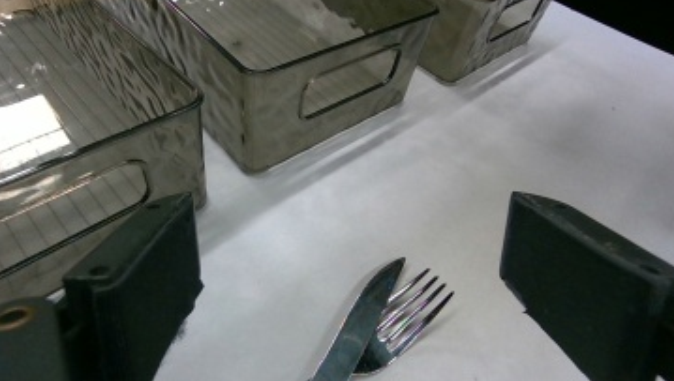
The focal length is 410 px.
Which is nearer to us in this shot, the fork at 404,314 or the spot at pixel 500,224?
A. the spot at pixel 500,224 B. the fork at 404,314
B.
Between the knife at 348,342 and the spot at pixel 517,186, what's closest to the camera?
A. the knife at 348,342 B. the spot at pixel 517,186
A.
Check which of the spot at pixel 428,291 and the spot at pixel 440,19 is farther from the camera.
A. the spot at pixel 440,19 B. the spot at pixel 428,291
A.
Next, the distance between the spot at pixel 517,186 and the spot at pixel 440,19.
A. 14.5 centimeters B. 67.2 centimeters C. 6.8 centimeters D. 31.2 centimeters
A.
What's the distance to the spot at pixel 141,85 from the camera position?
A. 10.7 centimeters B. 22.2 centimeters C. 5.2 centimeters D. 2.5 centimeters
B.
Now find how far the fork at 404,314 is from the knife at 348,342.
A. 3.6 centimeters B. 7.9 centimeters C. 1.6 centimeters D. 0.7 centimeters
A.
